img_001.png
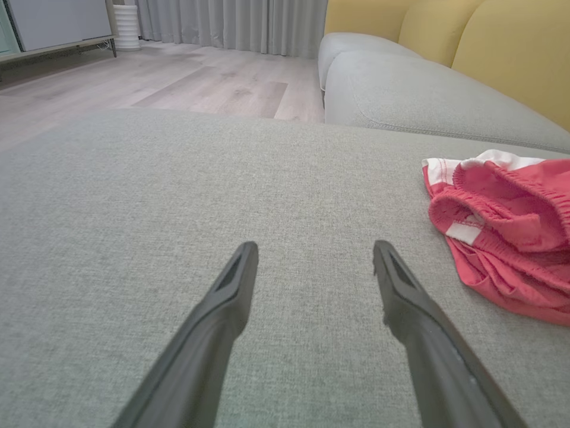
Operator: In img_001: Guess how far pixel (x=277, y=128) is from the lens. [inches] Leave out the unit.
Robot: 14.7
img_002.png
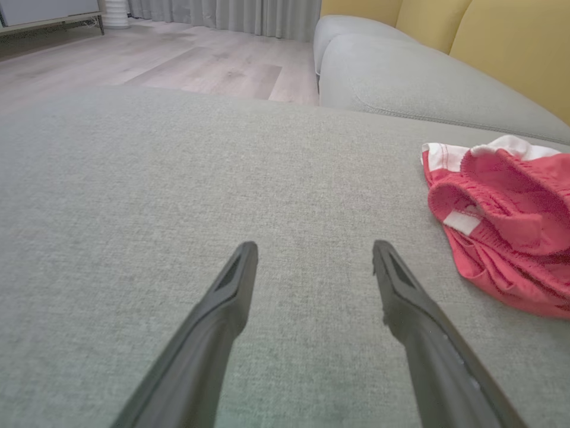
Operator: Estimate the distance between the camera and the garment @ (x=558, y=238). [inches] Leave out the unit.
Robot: 5.7
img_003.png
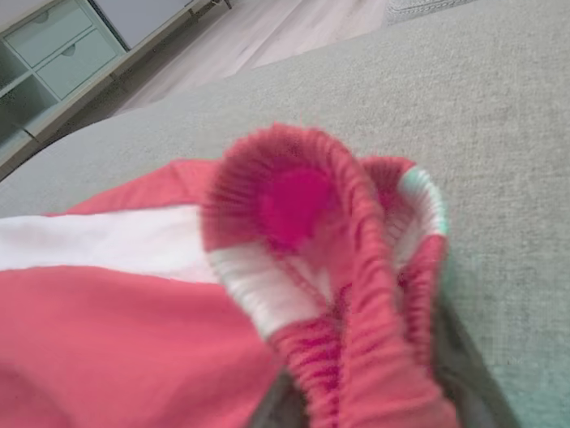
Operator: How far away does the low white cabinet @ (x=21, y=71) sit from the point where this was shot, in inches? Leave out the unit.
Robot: 78.5
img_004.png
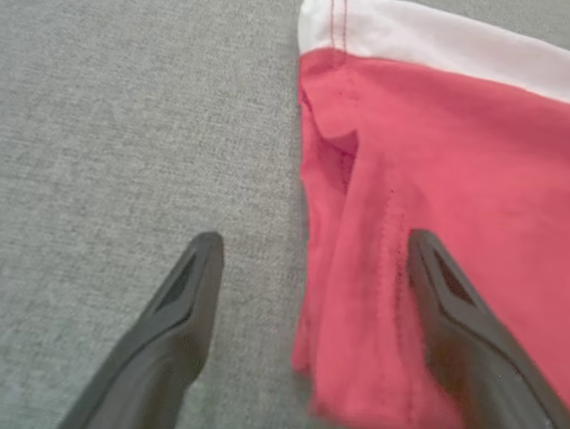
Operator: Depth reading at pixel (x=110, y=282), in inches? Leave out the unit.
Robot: 4.3
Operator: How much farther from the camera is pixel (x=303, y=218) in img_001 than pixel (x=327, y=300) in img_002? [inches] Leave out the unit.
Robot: 2.6
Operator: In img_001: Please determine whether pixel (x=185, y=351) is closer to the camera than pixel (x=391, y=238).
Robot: Yes.
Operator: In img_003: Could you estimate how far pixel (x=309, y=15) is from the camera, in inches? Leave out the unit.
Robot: 77.6
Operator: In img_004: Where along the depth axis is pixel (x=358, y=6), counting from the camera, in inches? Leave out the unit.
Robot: 6.6
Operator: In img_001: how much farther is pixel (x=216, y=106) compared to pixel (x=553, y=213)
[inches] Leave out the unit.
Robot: 58.7
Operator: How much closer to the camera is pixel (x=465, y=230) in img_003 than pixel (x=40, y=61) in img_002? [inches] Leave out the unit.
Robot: 64.2
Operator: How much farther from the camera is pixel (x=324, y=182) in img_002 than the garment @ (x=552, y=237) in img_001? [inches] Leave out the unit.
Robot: 2.9
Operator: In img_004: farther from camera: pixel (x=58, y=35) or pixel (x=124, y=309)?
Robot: pixel (x=58, y=35)
